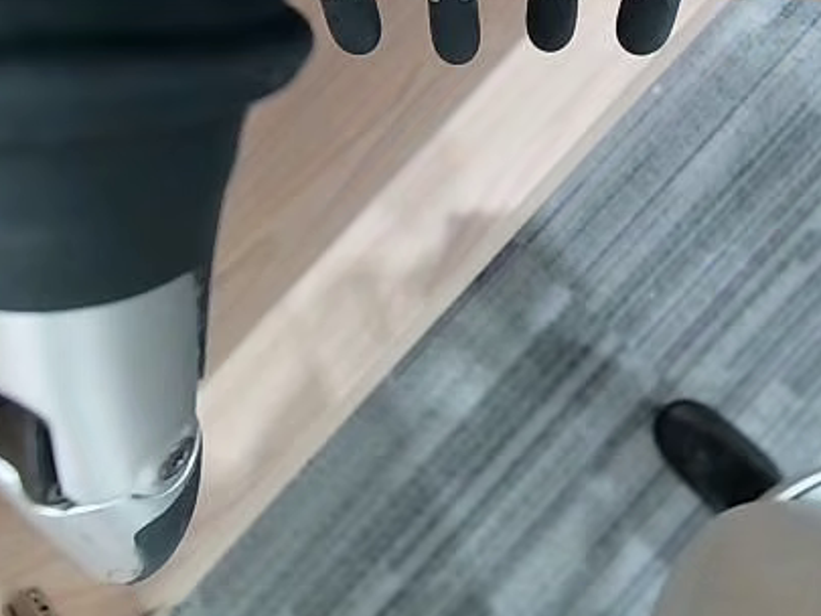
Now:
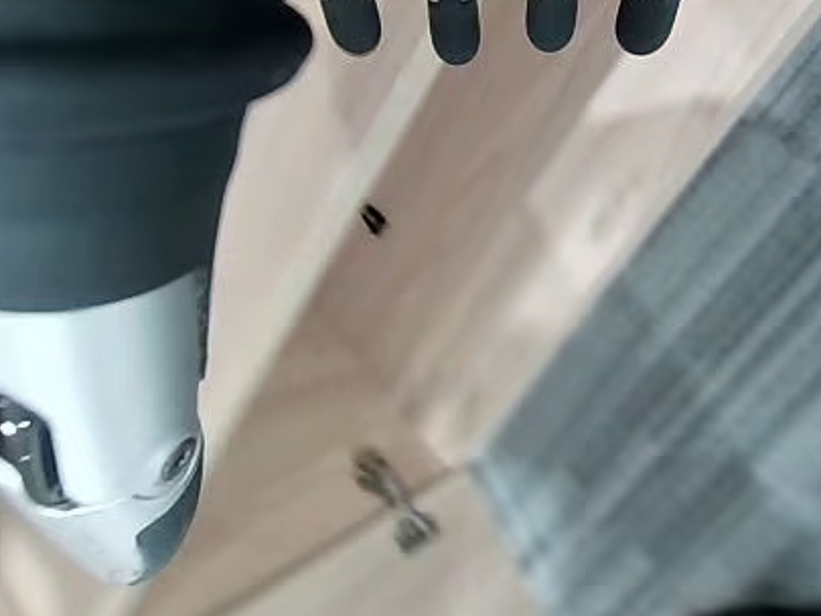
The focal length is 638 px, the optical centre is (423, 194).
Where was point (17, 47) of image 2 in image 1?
on the gripper
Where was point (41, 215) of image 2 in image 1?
on the gripper
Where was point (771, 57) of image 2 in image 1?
[541, 185]
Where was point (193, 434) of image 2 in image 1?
on the gripper
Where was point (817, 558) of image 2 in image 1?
out of view
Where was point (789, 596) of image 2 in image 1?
out of view
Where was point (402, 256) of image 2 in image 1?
hidden
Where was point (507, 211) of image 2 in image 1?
[278, 302]
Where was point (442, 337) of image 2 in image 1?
hidden
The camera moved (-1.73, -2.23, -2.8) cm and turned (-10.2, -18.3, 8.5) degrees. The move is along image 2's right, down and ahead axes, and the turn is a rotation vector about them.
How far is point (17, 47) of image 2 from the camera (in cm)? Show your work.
Match in image 1: it moves with the camera, so can't triangulate
Depth by eye ≈ 5.0 cm
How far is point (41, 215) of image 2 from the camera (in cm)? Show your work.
Match in image 1: it moves with the camera, so can't triangulate
Depth by eye ≈ 6.0 cm
